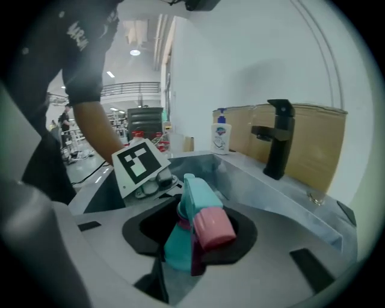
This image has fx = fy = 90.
line length the point at 196,119 to the soap dispenser at 221,136 (inches): 23
distance the point at 265,146 to the point at 148,82 (inches): 238
the soap dispenser at 221,136 depth from viewpoint (inches): 13
the point at 148,82 z distance from camera (inches): 159
the point at 196,119 z-depth (inches): 33
closest between the point at 265,146 and the point at 225,72: point at 265,146
depth reading for the point at 195,122 (inches): 34
distance from camera to the point at 234,89 (inches): 15
